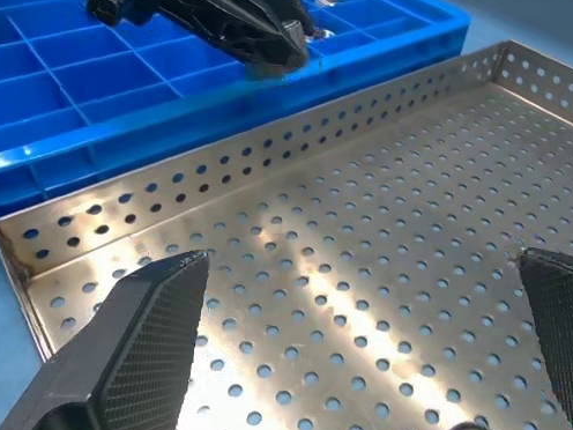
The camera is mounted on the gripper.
the point at (370, 235) vs the point at (481, 65) closest	point at (370, 235)
the point at (230, 223) vs the point at (177, 409) closest	point at (177, 409)
the point at (370, 206) vs the point at (50, 284) closest	point at (50, 284)
